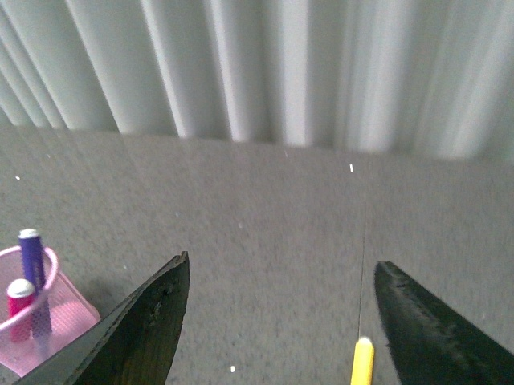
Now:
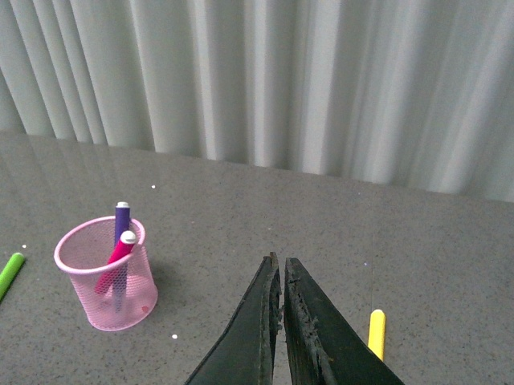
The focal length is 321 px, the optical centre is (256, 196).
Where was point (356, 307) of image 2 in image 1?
[340, 333]
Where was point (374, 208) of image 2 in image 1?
[369, 187]
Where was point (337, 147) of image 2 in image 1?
[324, 112]
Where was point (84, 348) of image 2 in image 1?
out of view
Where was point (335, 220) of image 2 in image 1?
[320, 209]
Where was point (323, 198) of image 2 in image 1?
[308, 179]
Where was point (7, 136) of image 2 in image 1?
out of view
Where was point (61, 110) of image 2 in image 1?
[9, 92]
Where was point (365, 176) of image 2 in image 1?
[361, 145]
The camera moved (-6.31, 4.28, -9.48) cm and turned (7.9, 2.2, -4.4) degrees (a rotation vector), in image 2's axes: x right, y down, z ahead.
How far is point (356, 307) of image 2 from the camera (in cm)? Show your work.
In image 1: (340, 333)
Lens distortion: small
Without the rotation = (340, 333) rotated by (-7.9, -2.2, 4.4) degrees = (319, 394)
Shift in y = 394 - 307 = 87 px
Pixels from centre = 394 - 196 = 198 px
Depth = (focal length × move down - pixels from centre × move ahead) / shift = (321 × 4.28 - 198 × (-9.48)) / 87 = (1373.88 - (-1877.04)) / 87 = 3250.92 / 87 = 37.4 cm
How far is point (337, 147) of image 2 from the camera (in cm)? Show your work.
In image 1: (324, 112)
Lens distortion: small
Without the rotation = (324, 112) rotated by (-7.9, -2.2, 4.4) degrees = (314, 163)
Shift in x = 314 - 337 = -23 px
Pixels from centre = 314 - 256 = 58 px
Depth = (focal length × move right - pixels from centre × move ahead) / shift = (321 × (-6.31) - 58 × (-9.48)) / (-23) = (-2025.51 - (-549.84)) / (-23) = -1475.67 / (-23) = 64.2 cm
